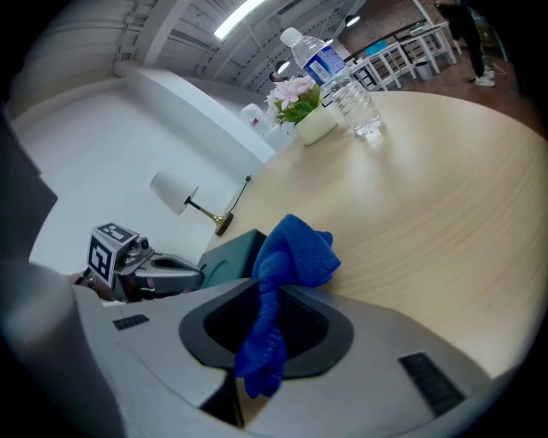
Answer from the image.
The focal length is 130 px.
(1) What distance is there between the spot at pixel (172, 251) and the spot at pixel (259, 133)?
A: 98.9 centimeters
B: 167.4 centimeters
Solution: B
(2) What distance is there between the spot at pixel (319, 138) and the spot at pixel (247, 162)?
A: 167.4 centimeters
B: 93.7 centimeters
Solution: B
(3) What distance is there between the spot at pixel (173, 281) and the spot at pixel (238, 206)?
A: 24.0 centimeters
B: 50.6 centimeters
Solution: B
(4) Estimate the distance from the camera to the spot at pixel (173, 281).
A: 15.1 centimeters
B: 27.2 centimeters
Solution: A
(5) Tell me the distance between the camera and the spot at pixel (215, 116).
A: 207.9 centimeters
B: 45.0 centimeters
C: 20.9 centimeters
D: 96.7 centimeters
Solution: D
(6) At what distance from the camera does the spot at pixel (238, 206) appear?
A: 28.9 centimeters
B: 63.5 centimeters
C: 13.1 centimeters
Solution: B
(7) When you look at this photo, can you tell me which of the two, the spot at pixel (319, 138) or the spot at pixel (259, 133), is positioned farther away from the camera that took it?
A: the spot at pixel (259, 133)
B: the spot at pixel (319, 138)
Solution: A
